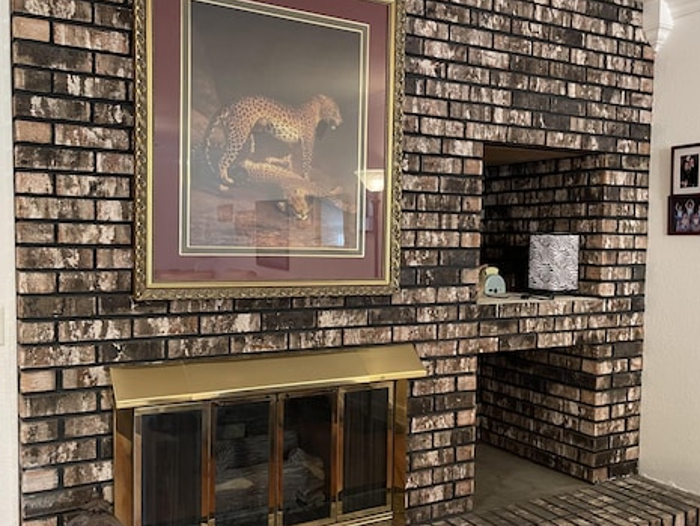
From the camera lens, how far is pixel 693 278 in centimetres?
314

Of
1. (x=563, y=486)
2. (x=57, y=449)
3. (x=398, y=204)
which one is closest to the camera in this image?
(x=57, y=449)

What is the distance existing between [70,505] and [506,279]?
2363mm

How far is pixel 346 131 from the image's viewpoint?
8.44 ft

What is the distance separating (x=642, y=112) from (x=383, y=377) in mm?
1804

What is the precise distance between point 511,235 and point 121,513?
238cm

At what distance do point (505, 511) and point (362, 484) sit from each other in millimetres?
681

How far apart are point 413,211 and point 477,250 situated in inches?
14.0

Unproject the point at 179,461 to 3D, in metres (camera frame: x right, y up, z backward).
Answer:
(-0.55, -0.64, -2.34)

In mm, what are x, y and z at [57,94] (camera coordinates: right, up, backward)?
(-845, 488, -2162)

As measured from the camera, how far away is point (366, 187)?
2.62 m

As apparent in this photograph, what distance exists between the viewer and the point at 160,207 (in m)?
2.27

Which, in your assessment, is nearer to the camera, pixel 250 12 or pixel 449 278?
pixel 250 12

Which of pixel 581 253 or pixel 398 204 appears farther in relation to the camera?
pixel 581 253

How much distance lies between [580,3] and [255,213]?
176 cm

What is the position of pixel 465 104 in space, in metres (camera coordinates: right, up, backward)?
(0.46, 0.62, -2.84)

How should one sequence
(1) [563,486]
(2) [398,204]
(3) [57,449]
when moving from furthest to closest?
(1) [563,486] > (2) [398,204] > (3) [57,449]

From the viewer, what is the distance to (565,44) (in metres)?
3.07

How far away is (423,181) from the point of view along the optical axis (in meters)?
2.75

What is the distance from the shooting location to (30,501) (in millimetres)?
2161

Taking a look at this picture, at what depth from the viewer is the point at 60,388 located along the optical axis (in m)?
2.19

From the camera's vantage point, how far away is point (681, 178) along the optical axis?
10.4 ft

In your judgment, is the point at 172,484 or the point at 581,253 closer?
the point at 172,484
